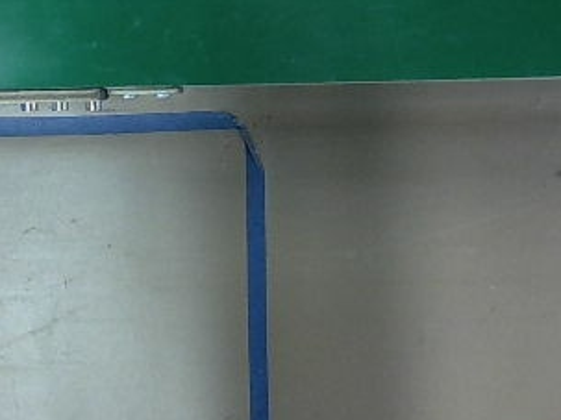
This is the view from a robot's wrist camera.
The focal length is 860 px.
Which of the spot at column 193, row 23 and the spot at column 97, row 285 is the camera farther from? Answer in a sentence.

The spot at column 97, row 285 lies farther out.

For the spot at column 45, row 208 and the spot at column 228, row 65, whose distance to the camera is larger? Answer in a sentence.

That's the spot at column 45, row 208.

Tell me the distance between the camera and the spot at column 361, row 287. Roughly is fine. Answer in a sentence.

That's 47 centimeters.

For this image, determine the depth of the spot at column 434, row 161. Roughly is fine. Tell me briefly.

46 centimeters.

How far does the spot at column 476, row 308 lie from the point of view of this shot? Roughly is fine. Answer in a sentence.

I'd say 48 centimeters.

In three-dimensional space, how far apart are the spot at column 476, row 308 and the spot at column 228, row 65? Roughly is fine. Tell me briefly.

approx 20 centimeters

